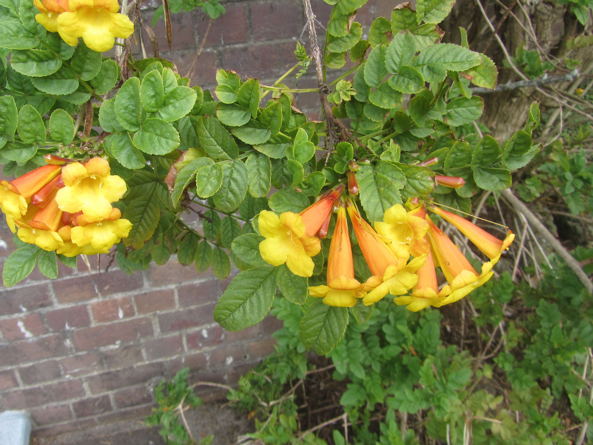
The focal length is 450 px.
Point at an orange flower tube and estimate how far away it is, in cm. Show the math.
Location: (320, 211)
Opposite edges: (305, 230), (340, 185)
Size in pixels = √((340 - 305)² + (230 - 185)²) = 57 px
Actual size ≈ 3.5 cm
Depth = focal length · actual size / size in pixels = 450 · 3.5 / 57 = 27.6 cm
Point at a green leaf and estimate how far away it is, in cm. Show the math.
Location: (247, 298)
Opposite edges: (221, 326), (275, 268)
Size in pixels = √((275 - 221)² + (326 - 268)²) = 79 px
Actual size ≈ 5.3 cm
Depth = focal length · actual size / size in pixels = 450 · 5.3 / 79 = 30.2 cm
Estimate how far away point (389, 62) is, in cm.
27.5
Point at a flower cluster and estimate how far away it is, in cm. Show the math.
Location: (382, 251)
Opposite edges: (263, 240), (492, 267)
Size in pixels = √((492 - 263)² + (267 - 240)²) = 231 px
Actual size ≈ 13.7 cm
Depth = focal length · actual size / size in pixels = 450 · 13.7 / 231 = 26.7 cm
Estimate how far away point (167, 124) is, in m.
0.267
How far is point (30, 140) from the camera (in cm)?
28.8
